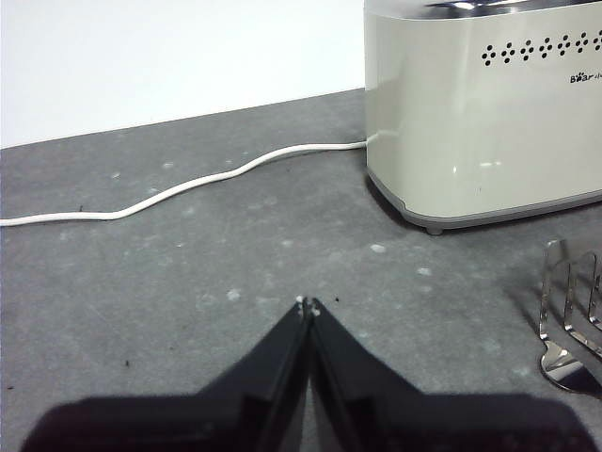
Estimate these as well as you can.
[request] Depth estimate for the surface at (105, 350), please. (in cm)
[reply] Depth: 29.3 cm.
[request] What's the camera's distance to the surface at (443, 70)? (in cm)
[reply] 28.6 cm or so.
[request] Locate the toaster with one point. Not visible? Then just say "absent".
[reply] (479, 103)
